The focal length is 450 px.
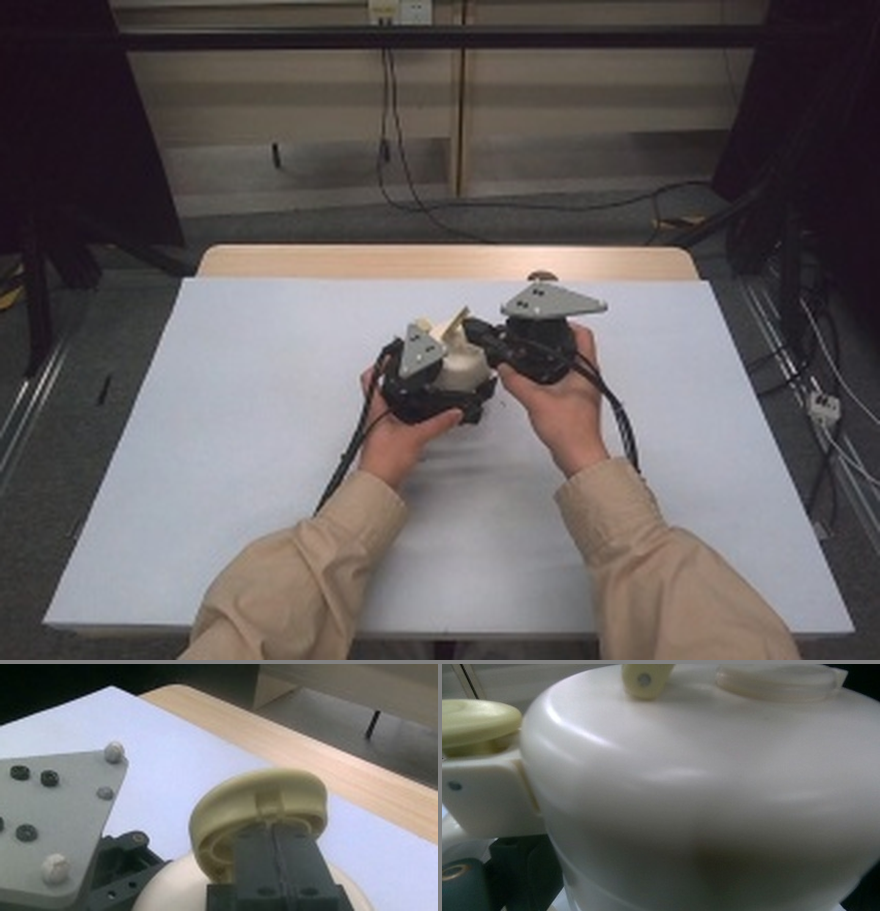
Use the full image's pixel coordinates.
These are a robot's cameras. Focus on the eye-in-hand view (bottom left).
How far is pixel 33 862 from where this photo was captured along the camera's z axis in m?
0.088

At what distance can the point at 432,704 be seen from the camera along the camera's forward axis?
1.363m

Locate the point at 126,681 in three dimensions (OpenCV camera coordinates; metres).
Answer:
(-0.226, -0.256, 1.117)

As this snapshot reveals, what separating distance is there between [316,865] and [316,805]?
23 mm

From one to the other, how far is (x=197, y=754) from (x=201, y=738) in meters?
0.031

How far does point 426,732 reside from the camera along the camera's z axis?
1783 mm

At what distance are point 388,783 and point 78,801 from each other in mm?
380

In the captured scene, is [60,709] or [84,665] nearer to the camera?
[60,709]

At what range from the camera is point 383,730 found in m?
1.801

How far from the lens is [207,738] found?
45.6cm

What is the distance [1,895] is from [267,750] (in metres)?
0.415

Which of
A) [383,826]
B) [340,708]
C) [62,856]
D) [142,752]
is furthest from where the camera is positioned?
[340,708]

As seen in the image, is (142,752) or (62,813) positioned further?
(142,752)

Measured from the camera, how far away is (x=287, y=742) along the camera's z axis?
0.495m

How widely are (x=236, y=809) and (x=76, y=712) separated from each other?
44.1cm

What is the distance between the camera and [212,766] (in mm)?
413

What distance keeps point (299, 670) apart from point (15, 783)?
159.6 centimetres

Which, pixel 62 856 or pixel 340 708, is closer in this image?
pixel 62 856

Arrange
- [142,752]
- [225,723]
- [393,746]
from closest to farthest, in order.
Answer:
[142,752], [225,723], [393,746]

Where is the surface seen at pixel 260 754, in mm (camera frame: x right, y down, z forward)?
(45, -34, 476)

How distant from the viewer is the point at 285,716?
1914mm

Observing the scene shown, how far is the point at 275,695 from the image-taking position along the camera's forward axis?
2031mm

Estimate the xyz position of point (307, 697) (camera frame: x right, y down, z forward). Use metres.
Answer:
(0.402, -0.400, 2.043)
